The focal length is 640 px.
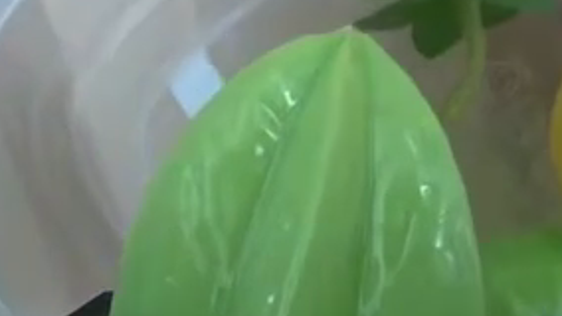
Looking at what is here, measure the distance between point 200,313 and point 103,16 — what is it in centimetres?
9.1

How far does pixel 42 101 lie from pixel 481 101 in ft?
0.341

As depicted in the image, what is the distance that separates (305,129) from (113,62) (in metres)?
0.087

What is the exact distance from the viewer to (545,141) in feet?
0.462

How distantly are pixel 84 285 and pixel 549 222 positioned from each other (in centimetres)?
12.3

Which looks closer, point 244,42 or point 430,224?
point 430,224

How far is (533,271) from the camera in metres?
0.113

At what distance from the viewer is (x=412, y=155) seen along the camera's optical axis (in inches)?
3.13

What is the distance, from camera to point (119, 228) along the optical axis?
0.555 ft

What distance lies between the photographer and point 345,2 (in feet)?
0.442

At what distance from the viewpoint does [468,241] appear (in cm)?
8.0

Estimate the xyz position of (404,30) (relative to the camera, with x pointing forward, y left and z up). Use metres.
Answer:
(0.129, -0.023, 0.024)

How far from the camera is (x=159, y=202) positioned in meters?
0.082

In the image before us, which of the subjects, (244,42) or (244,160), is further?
(244,42)

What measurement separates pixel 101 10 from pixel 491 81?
0.086 meters

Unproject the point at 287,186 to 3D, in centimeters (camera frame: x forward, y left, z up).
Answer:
(7.7, -0.1, -0.3)

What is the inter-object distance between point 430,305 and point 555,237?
0.050 meters

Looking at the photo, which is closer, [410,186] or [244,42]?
[410,186]

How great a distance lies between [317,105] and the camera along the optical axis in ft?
0.259

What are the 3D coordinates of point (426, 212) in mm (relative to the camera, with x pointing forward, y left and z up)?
(79, -17, -7)

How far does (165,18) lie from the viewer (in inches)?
5.69
